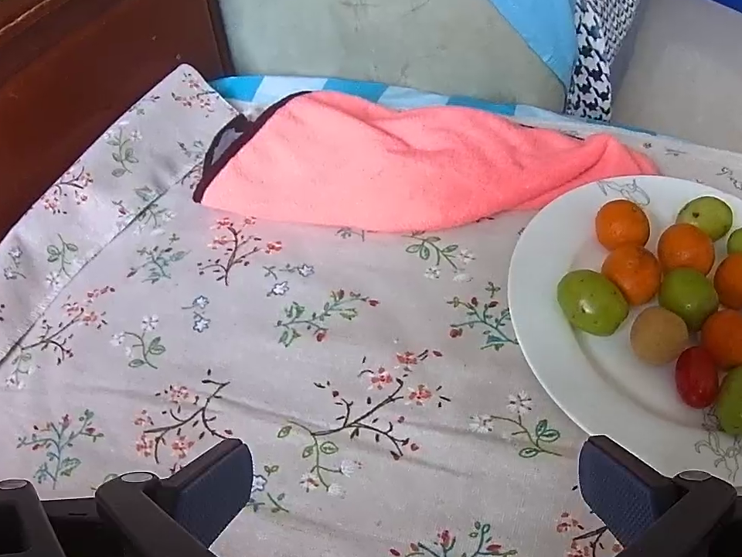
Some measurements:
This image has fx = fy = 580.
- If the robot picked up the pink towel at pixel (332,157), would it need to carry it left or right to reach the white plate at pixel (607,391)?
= right
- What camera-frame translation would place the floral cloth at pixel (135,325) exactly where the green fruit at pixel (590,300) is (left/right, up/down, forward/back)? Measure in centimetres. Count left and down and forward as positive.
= [-24.1, -1.3, -3.4]
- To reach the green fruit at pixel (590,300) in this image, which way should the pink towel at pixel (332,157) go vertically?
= down
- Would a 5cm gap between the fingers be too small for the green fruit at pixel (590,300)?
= no
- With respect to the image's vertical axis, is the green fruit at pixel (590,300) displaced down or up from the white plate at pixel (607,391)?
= up
